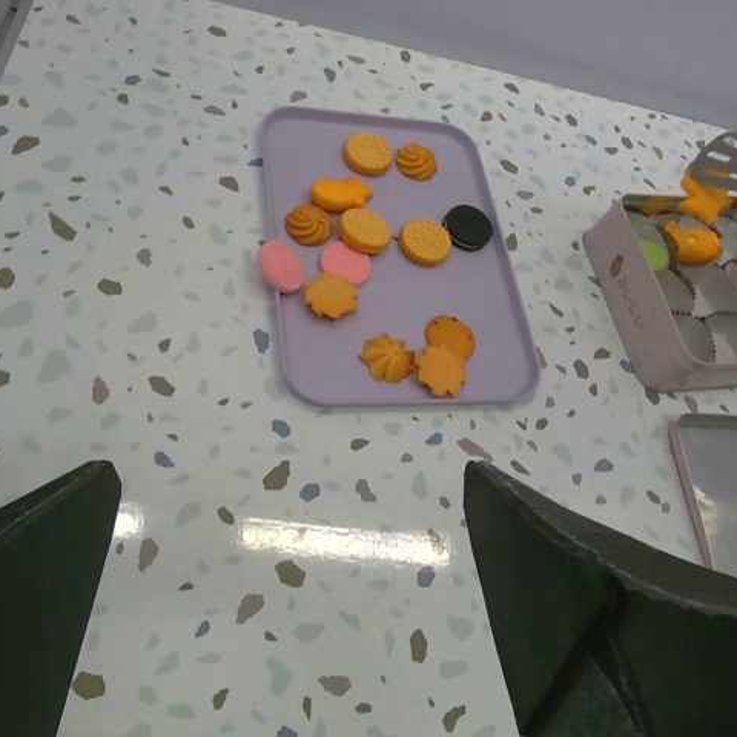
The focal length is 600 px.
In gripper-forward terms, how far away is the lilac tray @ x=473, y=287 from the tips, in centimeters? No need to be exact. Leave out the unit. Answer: 33
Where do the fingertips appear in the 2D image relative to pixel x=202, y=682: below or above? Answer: above
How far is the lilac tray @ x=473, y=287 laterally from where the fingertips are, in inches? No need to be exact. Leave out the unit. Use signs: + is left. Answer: -6
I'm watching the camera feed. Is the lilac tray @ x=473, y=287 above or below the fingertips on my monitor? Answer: above
